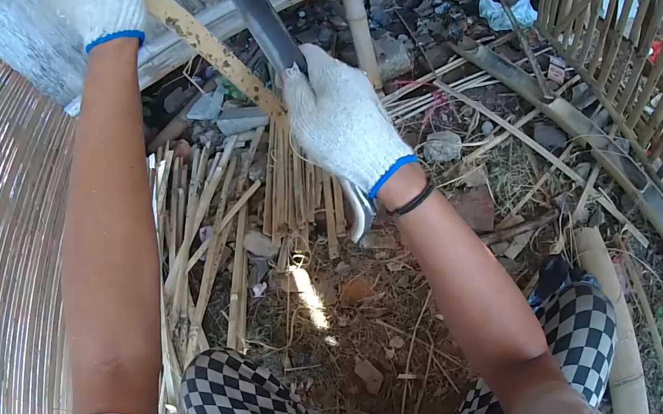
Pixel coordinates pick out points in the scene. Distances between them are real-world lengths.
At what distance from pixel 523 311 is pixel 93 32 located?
1.438 feet

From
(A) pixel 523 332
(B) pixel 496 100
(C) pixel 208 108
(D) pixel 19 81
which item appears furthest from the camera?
(C) pixel 208 108

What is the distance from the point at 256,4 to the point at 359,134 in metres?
0.163

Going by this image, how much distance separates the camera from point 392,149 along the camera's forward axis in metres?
0.281

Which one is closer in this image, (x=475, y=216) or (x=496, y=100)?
(x=475, y=216)

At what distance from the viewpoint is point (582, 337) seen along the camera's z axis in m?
0.317

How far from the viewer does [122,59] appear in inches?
8.93

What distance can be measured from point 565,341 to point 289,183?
774 mm

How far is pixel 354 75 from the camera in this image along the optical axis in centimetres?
28.9

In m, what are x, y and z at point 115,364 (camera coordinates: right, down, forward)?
(-0.155, 0.113, 0.209)

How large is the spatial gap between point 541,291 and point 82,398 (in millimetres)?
718

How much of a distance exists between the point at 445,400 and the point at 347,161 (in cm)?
61.5

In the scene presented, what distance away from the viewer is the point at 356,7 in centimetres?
96.2

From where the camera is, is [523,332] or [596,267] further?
[596,267]

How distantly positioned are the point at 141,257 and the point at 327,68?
0.213 metres

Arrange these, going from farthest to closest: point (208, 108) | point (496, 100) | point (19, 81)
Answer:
point (208, 108) → point (496, 100) → point (19, 81)

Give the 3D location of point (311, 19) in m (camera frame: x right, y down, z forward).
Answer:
(-0.067, -1.053, 1.822)

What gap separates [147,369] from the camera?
9.04 inches

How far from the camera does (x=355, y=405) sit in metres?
0.693

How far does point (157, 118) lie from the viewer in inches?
62.77

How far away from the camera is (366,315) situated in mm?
800

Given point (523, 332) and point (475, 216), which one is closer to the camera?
point (523, 332)

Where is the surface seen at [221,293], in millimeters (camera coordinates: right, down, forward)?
(-299, 234, 929)
